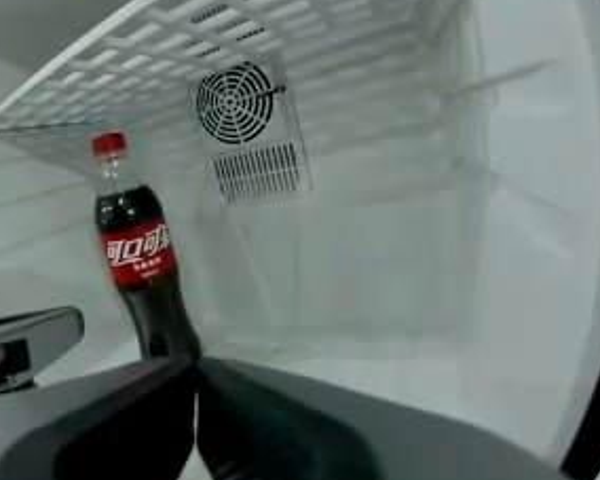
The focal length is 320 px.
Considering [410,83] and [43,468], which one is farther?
[410,83]

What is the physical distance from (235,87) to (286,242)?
0.16 meters

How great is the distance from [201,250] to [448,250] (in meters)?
0.26

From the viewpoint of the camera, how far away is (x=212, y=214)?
34.3 centimetres

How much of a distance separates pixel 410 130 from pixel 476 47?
13.9 cm

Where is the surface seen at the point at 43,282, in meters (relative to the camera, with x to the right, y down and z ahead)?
(-0.244, 0.048, 0.245)

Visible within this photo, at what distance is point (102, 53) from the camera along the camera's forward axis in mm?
147

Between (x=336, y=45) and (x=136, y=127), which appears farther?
(x=136, y=127)

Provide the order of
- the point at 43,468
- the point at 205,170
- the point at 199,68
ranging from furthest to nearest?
the point at 205,170
the point at 199,68
the point at 43,468

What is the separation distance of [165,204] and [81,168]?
10.9 centimetres

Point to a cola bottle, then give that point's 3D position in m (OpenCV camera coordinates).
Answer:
(140,271), at (-0.132, 0.029, 0.245)

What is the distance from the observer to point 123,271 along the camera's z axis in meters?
0.24

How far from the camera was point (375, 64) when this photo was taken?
24.9cm

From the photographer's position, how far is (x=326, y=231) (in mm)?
316

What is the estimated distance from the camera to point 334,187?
298mm

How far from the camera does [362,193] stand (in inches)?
11.52

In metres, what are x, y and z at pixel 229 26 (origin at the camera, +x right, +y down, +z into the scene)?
(-0.042, -0.146, 0.186)

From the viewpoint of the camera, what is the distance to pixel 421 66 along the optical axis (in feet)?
0.79
